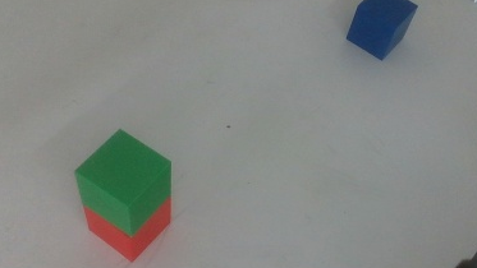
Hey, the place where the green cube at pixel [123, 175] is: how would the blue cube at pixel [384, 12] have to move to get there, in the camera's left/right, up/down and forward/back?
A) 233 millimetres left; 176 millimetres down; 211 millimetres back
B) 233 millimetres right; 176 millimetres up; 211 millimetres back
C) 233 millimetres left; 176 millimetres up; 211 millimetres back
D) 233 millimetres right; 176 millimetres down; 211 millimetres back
A

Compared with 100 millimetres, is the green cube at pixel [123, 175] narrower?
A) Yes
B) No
A

